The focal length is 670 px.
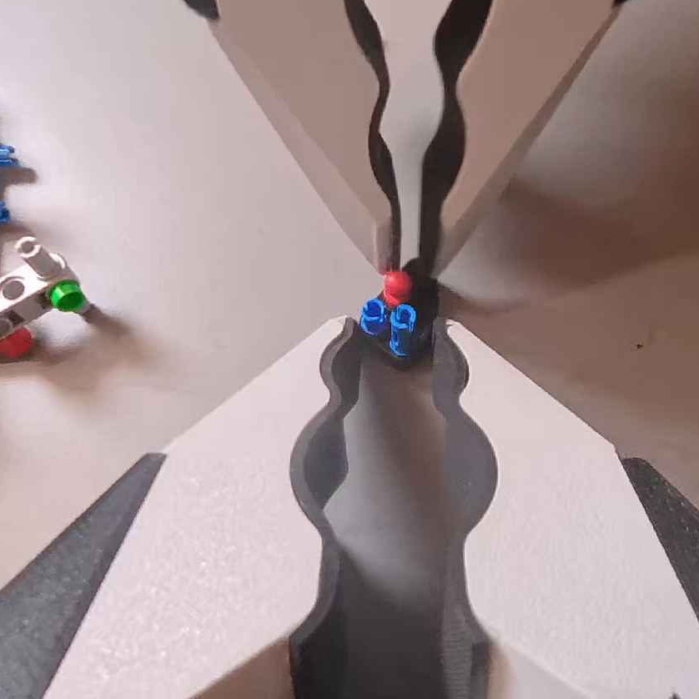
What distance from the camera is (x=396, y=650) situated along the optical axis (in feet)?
0.434

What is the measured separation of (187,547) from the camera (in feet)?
0.265

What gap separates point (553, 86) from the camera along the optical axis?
109 millimetres

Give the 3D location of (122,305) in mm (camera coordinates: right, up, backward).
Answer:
(-53, 9, -165)

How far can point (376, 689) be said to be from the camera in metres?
0.130

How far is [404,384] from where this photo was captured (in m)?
0.152

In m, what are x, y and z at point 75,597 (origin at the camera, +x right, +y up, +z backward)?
(-0.030, -0.028, -0.075)

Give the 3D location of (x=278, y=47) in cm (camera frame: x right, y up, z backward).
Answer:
(-1.0, 4.4, -10.3)

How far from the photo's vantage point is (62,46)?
7.60 inches

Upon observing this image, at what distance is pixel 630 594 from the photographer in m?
0.071

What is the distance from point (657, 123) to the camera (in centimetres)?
17.3

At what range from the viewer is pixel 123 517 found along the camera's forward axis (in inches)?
3.38
